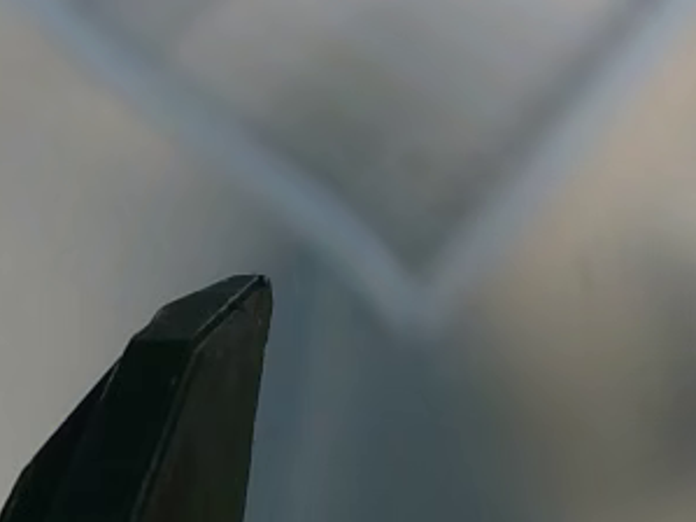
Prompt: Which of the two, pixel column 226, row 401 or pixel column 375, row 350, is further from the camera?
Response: Pixel column 375, row 350

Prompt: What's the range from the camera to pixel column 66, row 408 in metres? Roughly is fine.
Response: ~0.19 m

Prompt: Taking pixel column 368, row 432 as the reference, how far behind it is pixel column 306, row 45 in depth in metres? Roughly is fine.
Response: ~0.04 m

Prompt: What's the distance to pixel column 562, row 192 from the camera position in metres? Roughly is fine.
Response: ~0.19 m

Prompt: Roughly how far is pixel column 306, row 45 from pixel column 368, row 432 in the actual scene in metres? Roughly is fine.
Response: ~0.09 m

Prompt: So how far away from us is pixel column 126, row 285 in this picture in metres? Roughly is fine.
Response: ~0.20 m

